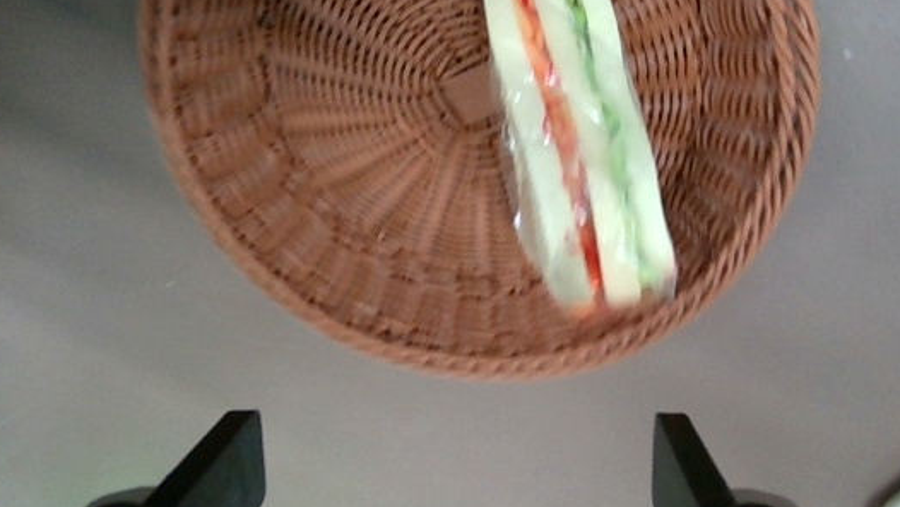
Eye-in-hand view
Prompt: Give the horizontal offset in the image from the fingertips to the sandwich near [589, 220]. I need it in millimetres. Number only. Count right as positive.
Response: 40

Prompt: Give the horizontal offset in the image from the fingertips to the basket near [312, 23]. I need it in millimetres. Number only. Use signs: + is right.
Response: -83

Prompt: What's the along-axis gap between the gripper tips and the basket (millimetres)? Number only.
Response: 176

